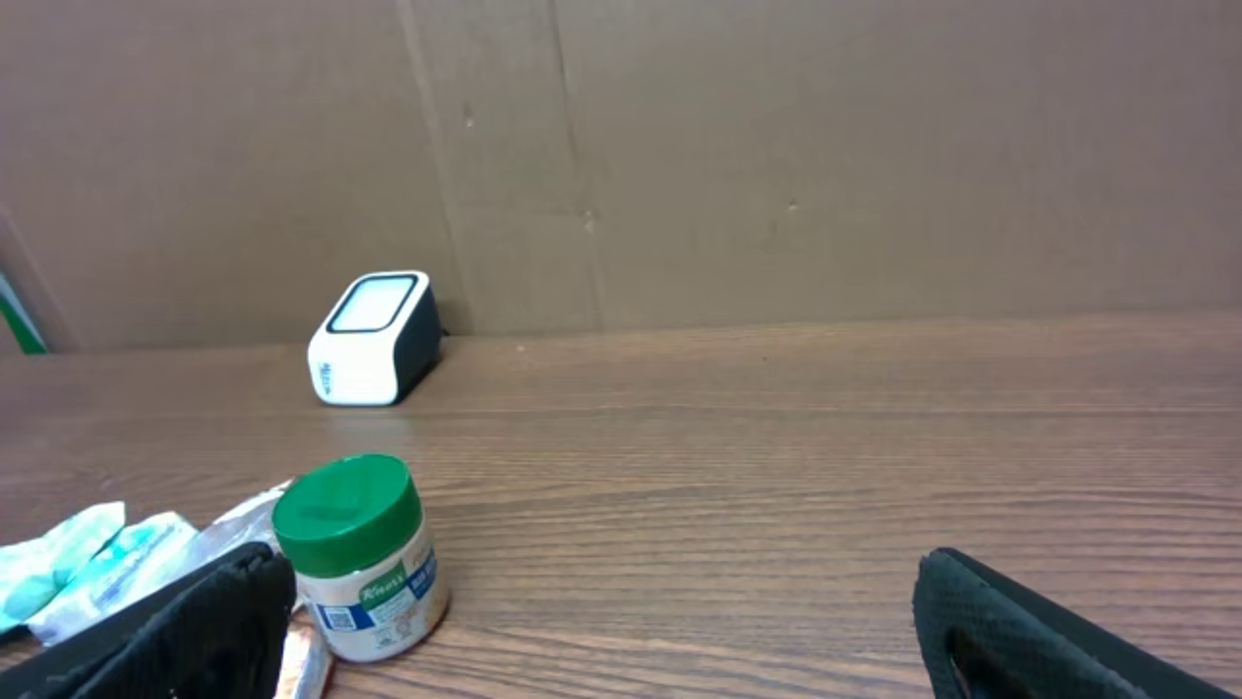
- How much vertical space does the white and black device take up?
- Its top is 8.4 centimetres up.
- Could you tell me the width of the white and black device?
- Close to 11.5 centimetres.
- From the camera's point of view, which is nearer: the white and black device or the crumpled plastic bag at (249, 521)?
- the crumpled plastic bag
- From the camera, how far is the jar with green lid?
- Maybe 28.2 centimetres.
